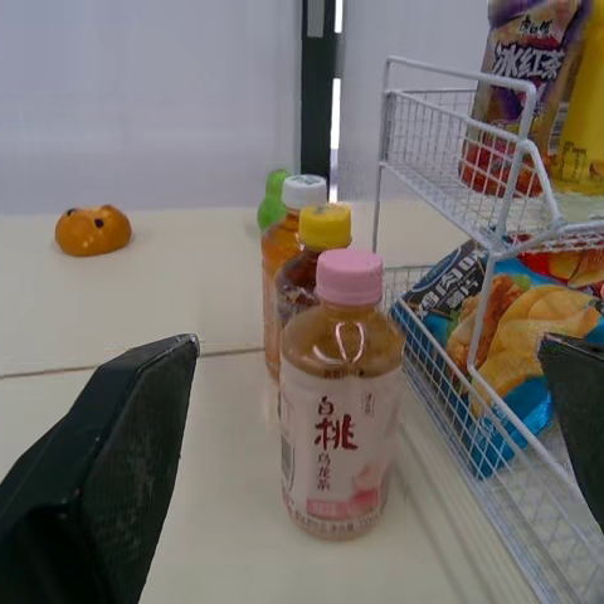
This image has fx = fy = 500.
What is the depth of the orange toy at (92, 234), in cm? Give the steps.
Real size ≈ 5.5 cm
Endpoints: (90, 208), (95, 254)
Apparent size = sqrt((95 - 90)^2 + (254 - 208)^2) = 46 px
Depth = focal length * real size / apparent size = 500 * 5.5 / 46 = 59.8 cm
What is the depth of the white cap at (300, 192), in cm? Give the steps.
Real size ≈ 2.9 cm
Endpoints: (282, 192), (326, 192)
Apparent size = 326 - 282 = 44 px
Depth = focal length * real size / apparent size = 500 * 2.9 / 44 = 33.0 cm
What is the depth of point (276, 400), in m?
0.37
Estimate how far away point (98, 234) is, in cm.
57.4
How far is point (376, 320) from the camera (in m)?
0.23
